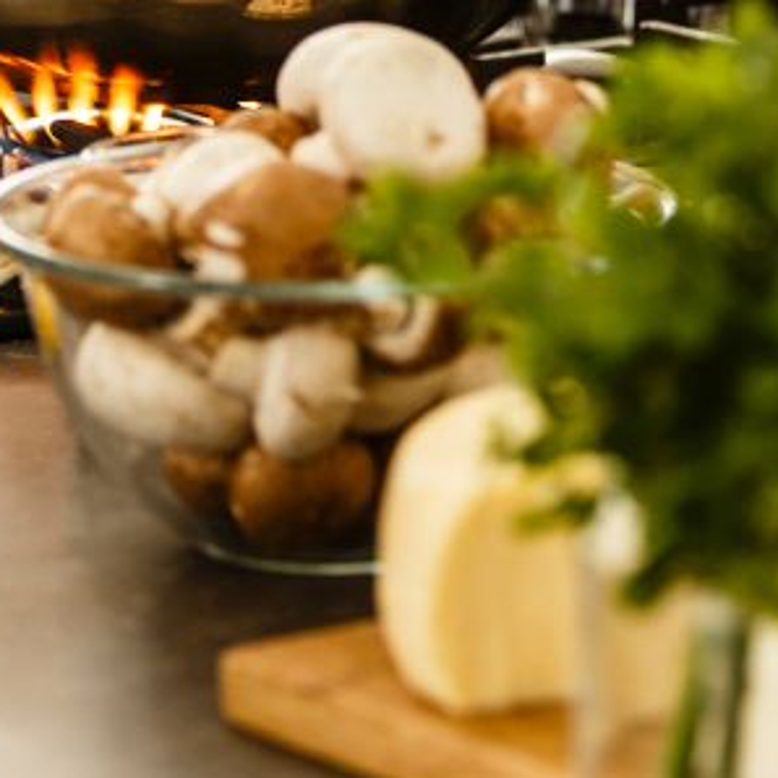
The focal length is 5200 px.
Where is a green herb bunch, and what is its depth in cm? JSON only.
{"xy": [745, 314], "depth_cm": 129.4}
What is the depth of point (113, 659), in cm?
162.7
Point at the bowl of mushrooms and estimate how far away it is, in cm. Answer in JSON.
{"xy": [267, 291], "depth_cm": 159.5}
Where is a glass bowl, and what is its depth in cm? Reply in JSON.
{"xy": [212, 382], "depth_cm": 163.1}
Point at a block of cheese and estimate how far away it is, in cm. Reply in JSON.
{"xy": [476, 562], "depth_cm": 152.3}
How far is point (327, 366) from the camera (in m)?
1.61
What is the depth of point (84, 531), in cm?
173.3
